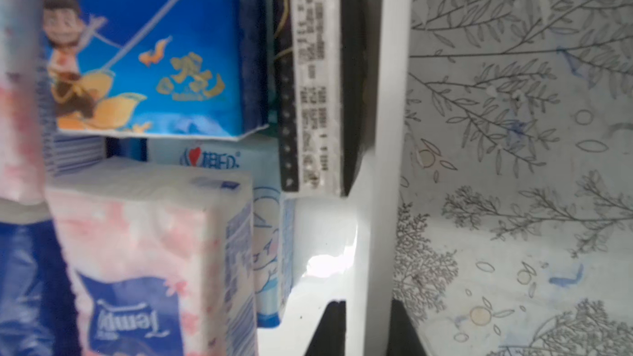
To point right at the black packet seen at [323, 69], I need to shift 11mm left and 68mm up.
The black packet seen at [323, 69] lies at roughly 81mm from the camera.
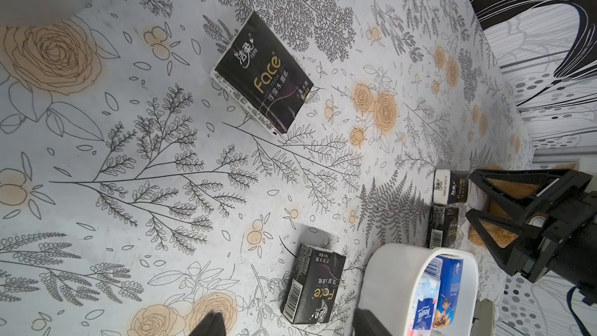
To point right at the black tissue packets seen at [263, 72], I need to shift 15mm left and 89mm up.
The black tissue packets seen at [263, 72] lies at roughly 152mm from the camera.
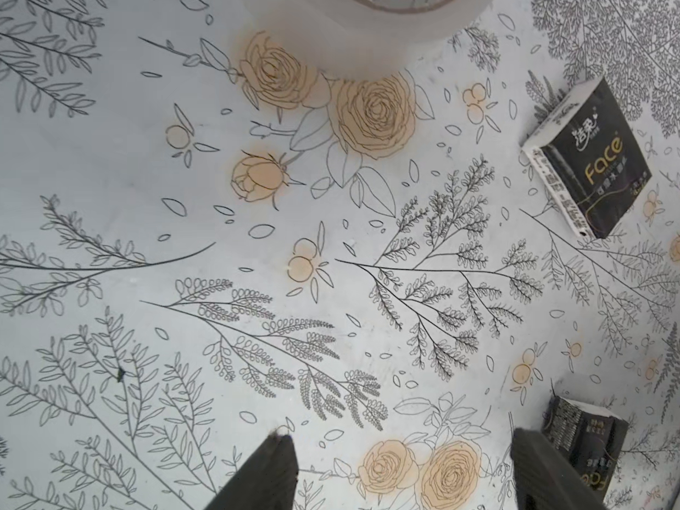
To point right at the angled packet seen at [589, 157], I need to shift 95mm right and 39mm up.
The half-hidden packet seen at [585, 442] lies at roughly 205mm from the camera.
